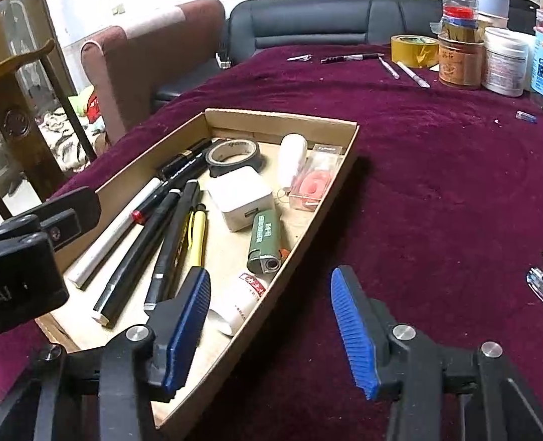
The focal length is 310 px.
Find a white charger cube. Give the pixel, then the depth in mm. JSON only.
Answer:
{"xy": [240, 197], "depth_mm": 243}

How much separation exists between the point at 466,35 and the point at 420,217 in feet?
1.15

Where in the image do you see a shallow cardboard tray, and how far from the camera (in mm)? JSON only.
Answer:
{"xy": [338, 171], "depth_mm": 232}

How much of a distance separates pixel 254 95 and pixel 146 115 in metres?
1.10

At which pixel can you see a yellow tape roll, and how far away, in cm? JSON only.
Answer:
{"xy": [413, 50], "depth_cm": 47.8}

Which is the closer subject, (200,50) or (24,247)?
(24,247)

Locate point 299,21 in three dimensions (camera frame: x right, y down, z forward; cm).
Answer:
(14.1, -99.3, 131.2)

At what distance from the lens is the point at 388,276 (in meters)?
0.20

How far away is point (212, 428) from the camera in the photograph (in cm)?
14.1

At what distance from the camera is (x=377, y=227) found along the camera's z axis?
0.23m

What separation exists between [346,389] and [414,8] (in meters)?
1.54

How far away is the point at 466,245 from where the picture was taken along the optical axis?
0.658ft

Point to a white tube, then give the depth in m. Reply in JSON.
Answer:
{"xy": [240, 297], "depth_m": 0.171}

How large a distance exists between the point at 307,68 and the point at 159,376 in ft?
1.93

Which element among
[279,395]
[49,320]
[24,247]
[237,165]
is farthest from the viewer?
[237,165]

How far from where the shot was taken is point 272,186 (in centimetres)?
28.6

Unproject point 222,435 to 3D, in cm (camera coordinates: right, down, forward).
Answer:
(-2.6, 11.8, 13.8)

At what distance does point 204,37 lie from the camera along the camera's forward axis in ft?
4.95

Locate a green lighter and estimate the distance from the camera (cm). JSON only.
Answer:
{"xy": [262, 241], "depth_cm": 19.5}

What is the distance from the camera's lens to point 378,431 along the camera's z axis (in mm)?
127

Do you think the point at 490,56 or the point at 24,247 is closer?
the point at 24,247

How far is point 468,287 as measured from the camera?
0.18 m
